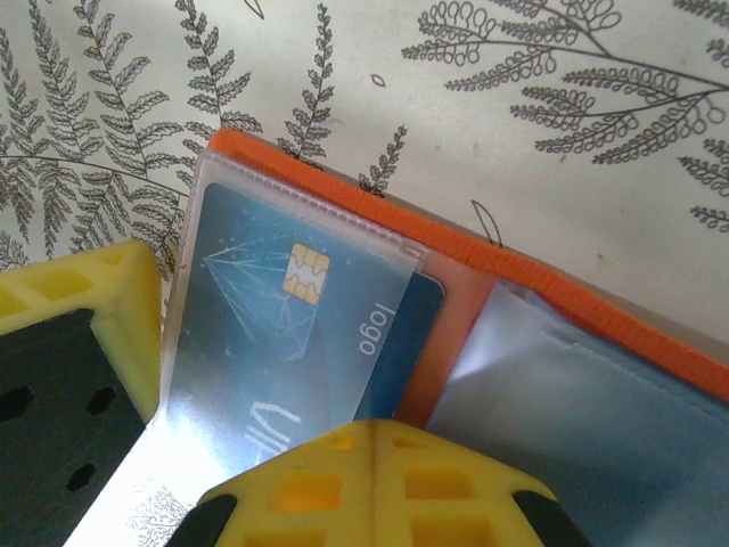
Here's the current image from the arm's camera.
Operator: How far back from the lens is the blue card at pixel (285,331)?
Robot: around 9.6 cm
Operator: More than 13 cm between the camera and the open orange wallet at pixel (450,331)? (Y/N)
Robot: N
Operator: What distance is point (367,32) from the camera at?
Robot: around 8.2 cm
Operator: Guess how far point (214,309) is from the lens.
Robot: around 10.4 cm
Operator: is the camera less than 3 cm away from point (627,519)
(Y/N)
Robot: N
